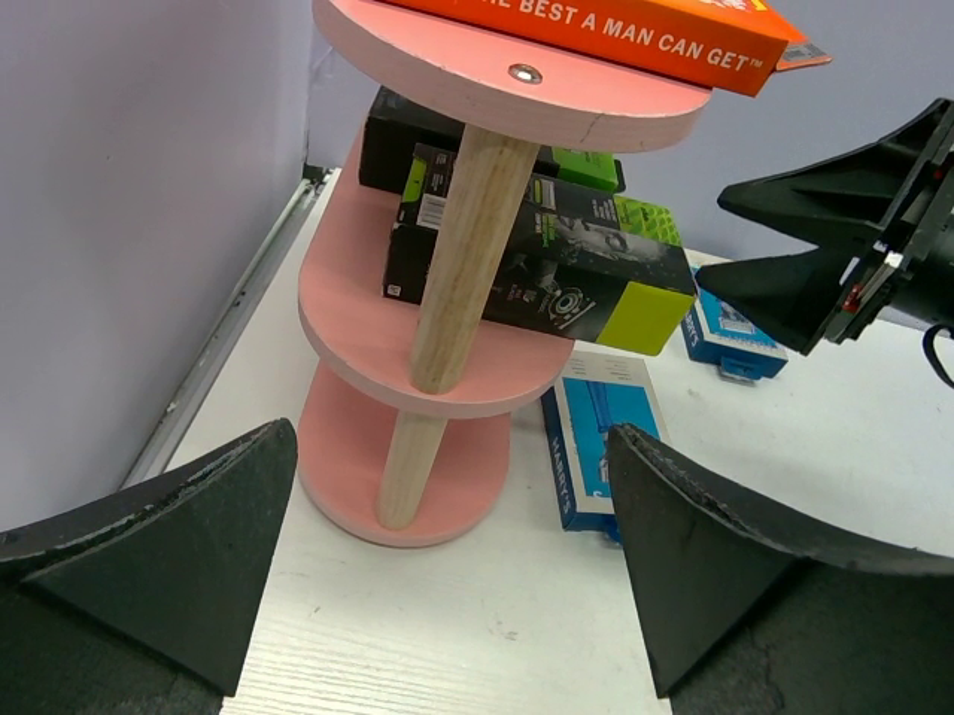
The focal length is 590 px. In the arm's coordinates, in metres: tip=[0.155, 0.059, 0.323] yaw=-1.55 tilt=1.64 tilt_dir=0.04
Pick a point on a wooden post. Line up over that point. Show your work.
Wooden post: pixel (495, 163)
Going straight down, the gripper lands: below the picture
Error right in the picture ≈ 0.007 m
Error up in the picture ≈ 0.115 m
Picture right, in the arm's axes = (cos(yaw), sin(yaw)) = (cos(-1.55), sin(-1.55)) = (0.021, -1.000)
Picture up, in the arm's axes = (-sin(yaw), cos(yaw)) = (1.000, 0.021)
Move = error right × picture right + error up × picture up = 0.007 × (0.021, -1.000) + 0.115 × (1.000, 0.021) = (0.115, -0.005) m
New position = tip + move = (0.155, 0.059) + (0.115, -0.005) = (0.270, 0.054) m
Distance to move = √(0.115² + (-0.005)²) = 0.115 m
Lined up already (within 0.02 m)? 0.115 ≥ 0.02, so no
